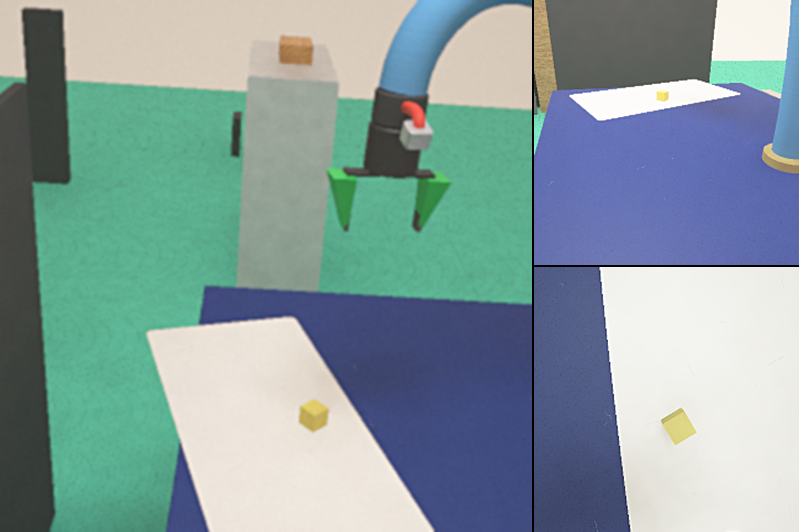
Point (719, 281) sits 0.44 m from the camera.
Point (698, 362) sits 0.45 m from the camera.
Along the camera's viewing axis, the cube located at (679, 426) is 0.43 m out.
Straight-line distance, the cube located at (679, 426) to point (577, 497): 0.17 m.
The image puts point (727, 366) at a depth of 0.46 m.
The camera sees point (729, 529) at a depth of 0.49 m.
